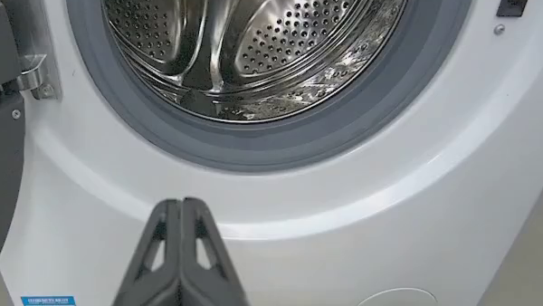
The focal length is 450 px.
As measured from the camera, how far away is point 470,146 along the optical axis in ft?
1.540

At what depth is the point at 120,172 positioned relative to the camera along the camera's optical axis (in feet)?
1.452

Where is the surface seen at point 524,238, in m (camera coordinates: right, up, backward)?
(0.458, -0.160, -0.887)

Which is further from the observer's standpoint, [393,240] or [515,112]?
[393,240]

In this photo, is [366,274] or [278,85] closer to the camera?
[366,274]

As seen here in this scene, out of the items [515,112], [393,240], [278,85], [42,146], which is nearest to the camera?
[42,146]

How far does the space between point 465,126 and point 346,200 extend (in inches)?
5.35

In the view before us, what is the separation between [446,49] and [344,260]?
248 millimetres

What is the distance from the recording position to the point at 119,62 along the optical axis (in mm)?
386

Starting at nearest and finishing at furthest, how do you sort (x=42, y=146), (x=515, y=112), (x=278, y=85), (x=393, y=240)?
(x=42, y=146)
(x=515, y=112)
(x=393, y=240)
(x=278, y=85)

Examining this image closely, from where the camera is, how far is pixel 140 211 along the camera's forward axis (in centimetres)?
46.0

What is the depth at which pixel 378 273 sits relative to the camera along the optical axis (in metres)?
0.552

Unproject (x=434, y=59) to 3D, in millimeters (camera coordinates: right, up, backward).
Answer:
(141, 82, -431)

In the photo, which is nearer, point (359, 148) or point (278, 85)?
point (359, 148)

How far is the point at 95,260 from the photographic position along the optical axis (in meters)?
0.475

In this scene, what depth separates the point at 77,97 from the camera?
15.48 inches

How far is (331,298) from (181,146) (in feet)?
0.925

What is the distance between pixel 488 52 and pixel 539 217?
635mm

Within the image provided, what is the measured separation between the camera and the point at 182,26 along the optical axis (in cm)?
73.8

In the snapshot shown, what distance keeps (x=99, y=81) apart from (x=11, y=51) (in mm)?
85

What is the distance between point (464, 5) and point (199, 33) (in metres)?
0.450

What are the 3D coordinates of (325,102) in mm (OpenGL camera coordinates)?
(53, 52, -495)

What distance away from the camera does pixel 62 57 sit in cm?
37.1
